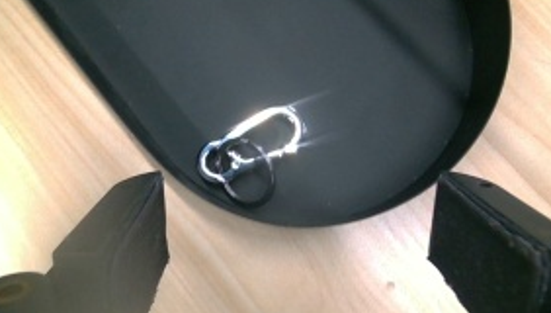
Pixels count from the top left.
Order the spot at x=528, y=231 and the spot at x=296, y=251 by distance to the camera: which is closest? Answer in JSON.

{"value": "spot at x=528, y=231"}

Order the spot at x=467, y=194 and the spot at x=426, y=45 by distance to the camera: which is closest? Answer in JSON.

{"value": "spot at x=467, y=194"}

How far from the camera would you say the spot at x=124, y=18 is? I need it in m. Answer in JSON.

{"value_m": 0.195}

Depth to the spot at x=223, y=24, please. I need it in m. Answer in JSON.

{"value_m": 0.194}

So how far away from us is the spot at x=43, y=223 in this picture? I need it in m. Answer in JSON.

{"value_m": 0.182}

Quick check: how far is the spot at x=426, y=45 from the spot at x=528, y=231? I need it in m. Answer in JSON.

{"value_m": 0.136}

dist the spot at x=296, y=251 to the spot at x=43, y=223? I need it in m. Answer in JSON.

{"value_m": 0.111}

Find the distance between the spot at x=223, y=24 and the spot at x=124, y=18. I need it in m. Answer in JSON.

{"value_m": 0.046}

